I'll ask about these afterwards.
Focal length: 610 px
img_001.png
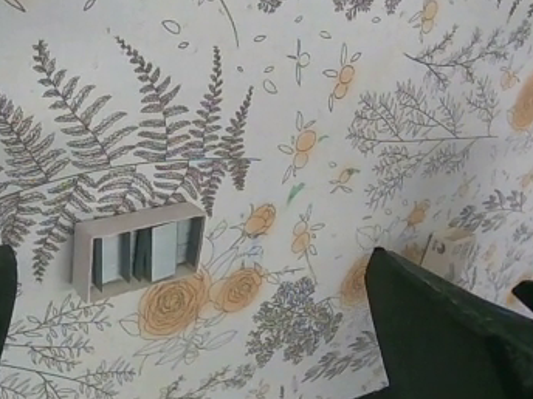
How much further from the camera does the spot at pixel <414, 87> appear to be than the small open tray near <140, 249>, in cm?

Roughly 9.3 cm.

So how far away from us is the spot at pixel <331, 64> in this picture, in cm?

Roughly 28.3 cm.

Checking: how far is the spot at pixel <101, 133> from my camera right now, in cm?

Roughly 21.8 cm.

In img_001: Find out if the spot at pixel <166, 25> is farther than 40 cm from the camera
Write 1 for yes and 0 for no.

0

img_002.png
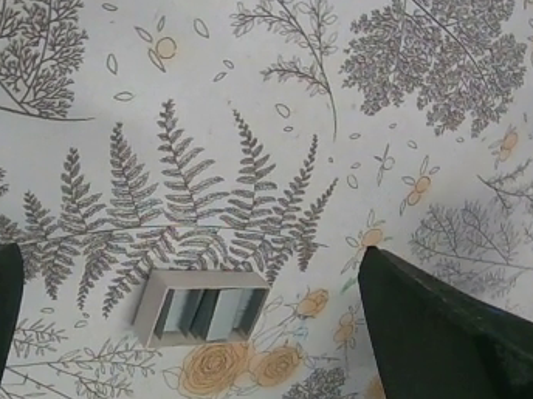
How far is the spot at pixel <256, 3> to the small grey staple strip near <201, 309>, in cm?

Roughly 12.5 cm.

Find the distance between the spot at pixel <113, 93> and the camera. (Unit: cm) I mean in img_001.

Roughly 21.4 cm.

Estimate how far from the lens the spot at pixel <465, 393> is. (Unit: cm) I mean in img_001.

Roughly 10.1 cm.

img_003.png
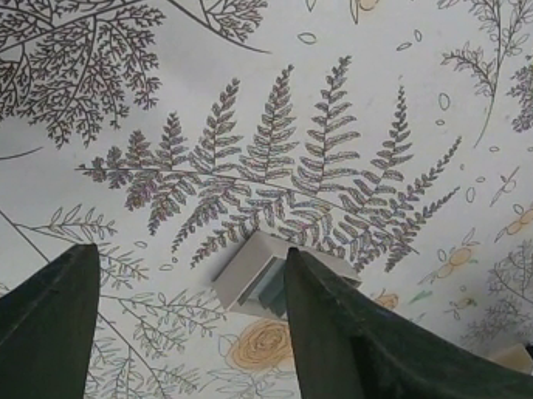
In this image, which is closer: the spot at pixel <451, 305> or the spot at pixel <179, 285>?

The spot at pixel <179, 285>.

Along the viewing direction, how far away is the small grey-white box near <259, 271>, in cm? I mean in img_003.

Roughly 21.9 cm.

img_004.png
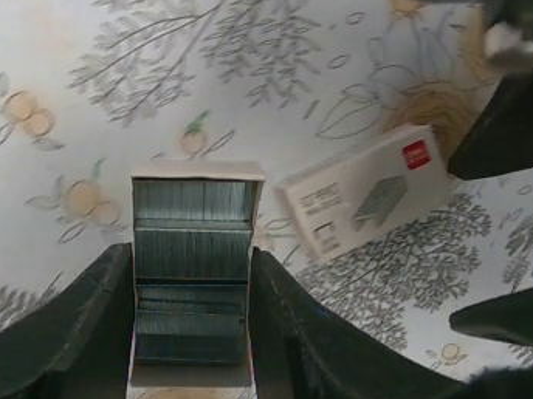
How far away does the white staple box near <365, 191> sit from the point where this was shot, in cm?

Roughly 21.1 cm.

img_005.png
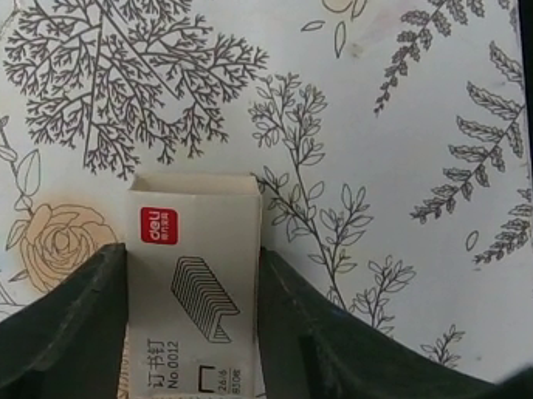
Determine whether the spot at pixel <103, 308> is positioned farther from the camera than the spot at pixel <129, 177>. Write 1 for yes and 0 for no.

0

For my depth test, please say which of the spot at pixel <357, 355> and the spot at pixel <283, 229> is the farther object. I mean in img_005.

The spot at pixel <283, 229>.

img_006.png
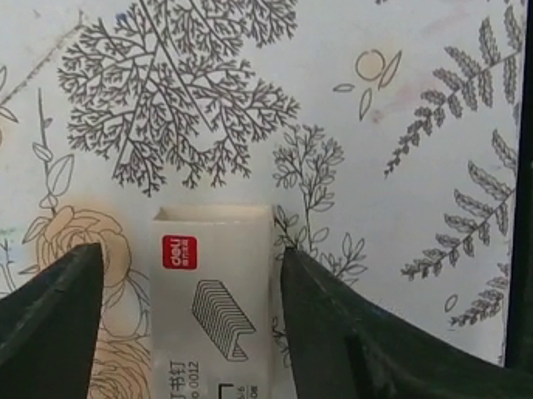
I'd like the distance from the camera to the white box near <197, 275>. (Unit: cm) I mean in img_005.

Roughly 13.8 cm.

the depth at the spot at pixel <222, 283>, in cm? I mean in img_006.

Roughly 14.8 cm.

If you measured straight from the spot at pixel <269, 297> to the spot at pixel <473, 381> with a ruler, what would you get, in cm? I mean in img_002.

Roughly 20.0 cm.

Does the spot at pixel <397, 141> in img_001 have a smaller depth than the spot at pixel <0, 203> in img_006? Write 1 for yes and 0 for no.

0

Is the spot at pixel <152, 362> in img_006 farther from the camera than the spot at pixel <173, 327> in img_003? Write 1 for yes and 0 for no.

0

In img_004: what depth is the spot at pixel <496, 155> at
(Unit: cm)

Roughly 20.7 cm.

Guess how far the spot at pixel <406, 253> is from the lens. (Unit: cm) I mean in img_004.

Roughly 24.2 cm.

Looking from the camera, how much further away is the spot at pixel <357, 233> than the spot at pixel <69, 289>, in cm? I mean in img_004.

Roughly 12.1 cm.

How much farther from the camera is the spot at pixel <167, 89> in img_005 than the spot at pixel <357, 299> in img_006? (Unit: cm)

3.0 cm.

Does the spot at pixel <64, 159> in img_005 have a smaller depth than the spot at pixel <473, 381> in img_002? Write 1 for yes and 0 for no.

0

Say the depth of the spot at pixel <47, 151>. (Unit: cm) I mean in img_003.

Roughly 16.9 cm.

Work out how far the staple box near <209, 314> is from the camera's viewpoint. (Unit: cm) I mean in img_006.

Roughly 14.9 cm.

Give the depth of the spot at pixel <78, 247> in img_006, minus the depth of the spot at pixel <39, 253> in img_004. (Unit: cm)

-6.5 cm.

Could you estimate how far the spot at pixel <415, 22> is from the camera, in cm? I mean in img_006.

Roughly 15.4 cm.

